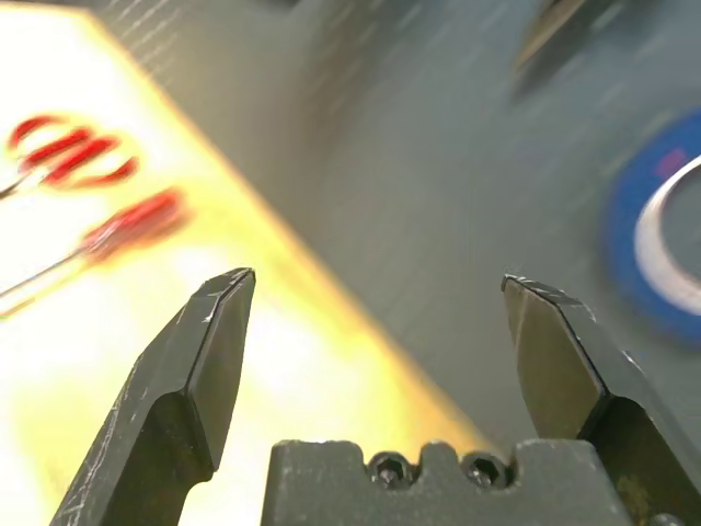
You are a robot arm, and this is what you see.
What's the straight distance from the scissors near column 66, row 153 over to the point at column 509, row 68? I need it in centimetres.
roughly 35.6 cm
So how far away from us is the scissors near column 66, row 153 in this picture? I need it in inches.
Its depth is about 14.6 in.
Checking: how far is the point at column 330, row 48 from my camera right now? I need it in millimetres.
Depth: 305 mm.
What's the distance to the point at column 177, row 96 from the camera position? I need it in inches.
17.3 in from the camera.
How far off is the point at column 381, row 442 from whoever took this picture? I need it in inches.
About 11.8 in.
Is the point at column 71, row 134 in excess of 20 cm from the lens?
Yes.
